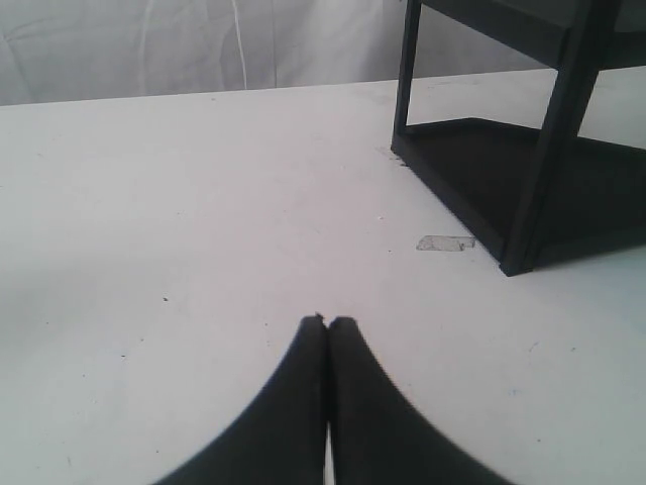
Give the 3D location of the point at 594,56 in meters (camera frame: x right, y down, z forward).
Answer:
(0.174, -0.104, 0.320)

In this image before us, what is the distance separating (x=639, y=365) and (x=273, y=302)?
263 millimetres

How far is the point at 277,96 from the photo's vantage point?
788 millimetres

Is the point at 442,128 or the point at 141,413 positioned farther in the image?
the point at 442,128

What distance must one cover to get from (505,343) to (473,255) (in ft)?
0.357

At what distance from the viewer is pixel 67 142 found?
63.4 centimetres

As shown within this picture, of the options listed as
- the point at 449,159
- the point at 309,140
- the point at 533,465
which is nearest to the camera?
the point at 533,465

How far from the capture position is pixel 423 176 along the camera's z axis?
56.1cm

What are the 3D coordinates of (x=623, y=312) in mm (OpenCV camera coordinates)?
(235, 72, 391)

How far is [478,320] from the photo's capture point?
38.0 centimetres

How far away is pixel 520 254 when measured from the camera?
414mm

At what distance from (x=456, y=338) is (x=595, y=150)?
1.176 ft

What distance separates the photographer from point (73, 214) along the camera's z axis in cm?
49.8

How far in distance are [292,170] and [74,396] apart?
1.122 ft

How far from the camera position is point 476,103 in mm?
774

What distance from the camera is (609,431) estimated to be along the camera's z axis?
0.298 meters

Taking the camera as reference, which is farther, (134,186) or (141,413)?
(134,186)

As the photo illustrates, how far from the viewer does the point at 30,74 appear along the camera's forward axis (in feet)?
2.580

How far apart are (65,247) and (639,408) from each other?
18.16 inches

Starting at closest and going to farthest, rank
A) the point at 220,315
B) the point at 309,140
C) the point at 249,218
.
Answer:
the point at 220,315, the point at 249,218, the point at 309,140

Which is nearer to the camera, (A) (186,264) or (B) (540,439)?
(B) (540,439)

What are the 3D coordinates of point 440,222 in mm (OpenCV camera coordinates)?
(120, 3, 499)

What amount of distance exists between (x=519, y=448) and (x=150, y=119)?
0.608 m
